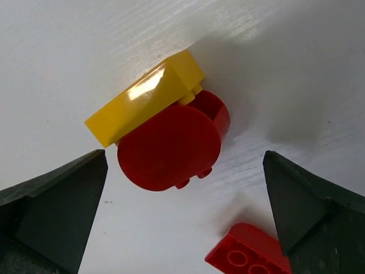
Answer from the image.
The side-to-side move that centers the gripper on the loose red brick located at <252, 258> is 42 mm right.
